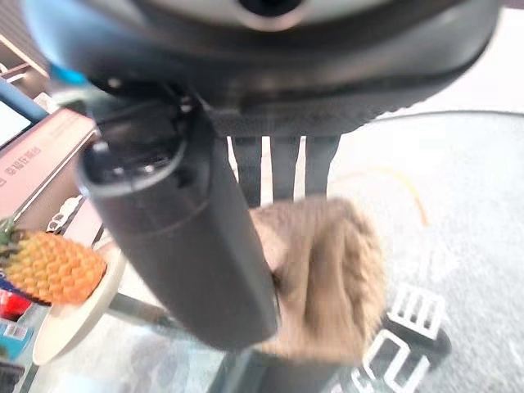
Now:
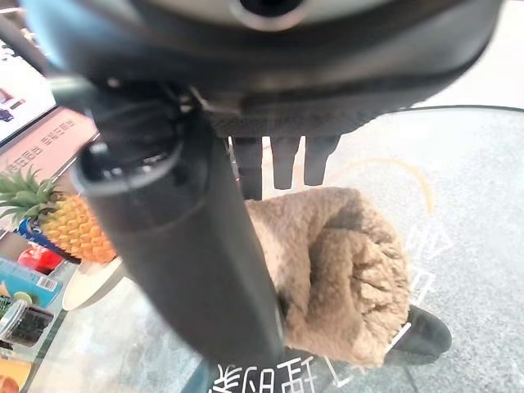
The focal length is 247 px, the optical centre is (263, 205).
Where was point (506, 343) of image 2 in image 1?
[503, 340]
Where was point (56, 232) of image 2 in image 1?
[21, 276]
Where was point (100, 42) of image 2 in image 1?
on the gripper
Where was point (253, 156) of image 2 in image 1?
on the gripper
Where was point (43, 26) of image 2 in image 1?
on the gripper
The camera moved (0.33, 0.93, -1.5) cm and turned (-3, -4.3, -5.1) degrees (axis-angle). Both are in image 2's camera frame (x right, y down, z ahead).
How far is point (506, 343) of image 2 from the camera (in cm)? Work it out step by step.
Same point in image 1: (503, 340)
Lens distortion: small
Corrected for the turn = (503, 340) rotated by (3, 4.3, 5.1) degrees = (520, 356)
Shift in x = 520 - 506 = 14 px
Pixels from centre = 520 - 263 = 257 px
Depth = (focal length · move right - pixels from centre · move ahead) / shift = (247 · 0.33 - 257 · (-1.5)) / 14 = (81.51 - (-385.5)) / 14 = 467.01 / 14 = 33.4 cm
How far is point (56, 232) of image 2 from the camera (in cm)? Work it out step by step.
Same point in image 1: (21, 276)
Lens distortion: small
Corrected for the turn = (21, 276) rotated by (3, 4.3, 5.1) degrees = (53, 239)
Shift in y = 239 - 232 = 7 px, too small to triangulate
Depth by eye ≈ 43.1 cm
